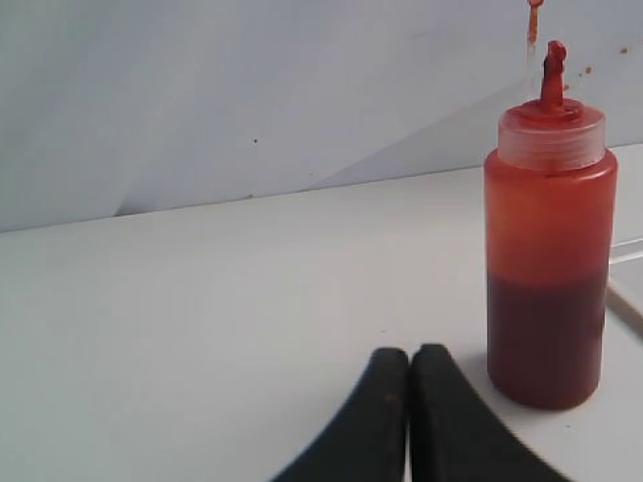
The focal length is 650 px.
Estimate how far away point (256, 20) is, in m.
0.60
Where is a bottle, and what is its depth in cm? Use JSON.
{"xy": [551, 172], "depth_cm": 30.9}
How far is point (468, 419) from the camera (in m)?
0.09
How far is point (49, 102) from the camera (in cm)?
59.9
